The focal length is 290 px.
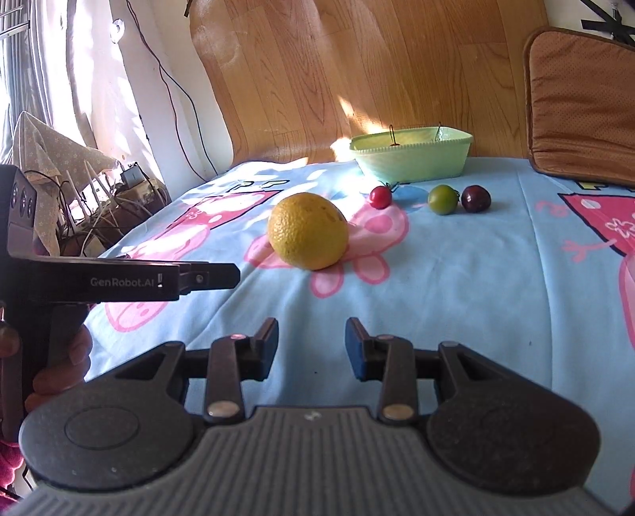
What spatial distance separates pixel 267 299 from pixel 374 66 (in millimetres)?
463

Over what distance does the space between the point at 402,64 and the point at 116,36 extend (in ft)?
2.454

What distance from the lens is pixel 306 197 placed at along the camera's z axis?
9.14 inches

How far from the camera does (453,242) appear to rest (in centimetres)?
22.5

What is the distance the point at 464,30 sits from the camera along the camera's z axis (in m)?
0.328

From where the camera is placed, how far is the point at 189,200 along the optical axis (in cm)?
58.4

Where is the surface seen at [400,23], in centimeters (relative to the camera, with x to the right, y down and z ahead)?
(15.4, -39.3, 37.3)

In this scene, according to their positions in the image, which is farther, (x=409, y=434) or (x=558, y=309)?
(x=558, y=309)

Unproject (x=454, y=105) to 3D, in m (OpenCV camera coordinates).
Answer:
(0.257, -0.265, 0.435)

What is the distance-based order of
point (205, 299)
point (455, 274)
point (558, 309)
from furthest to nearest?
point (205, 299) → point (455, 274) → point (558, 309)

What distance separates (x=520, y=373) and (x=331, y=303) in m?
0.133

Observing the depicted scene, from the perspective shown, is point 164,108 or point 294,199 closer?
point 294,199

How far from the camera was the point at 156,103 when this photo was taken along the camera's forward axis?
671 mm

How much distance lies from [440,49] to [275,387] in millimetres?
531

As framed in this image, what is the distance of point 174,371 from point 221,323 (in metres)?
0.151

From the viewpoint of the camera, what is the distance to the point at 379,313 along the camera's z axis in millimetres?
183

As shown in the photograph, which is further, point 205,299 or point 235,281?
point 205,299

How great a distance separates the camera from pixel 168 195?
76.2 centimetres

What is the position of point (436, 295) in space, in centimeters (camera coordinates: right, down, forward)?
(8.3, 2.7, 18.2)

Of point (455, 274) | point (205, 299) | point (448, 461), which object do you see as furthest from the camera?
point (205, 299)

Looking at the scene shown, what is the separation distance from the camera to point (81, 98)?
70.4 centimetres

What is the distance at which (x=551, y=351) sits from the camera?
11.4 centimetres

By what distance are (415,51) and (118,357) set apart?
1.943ft
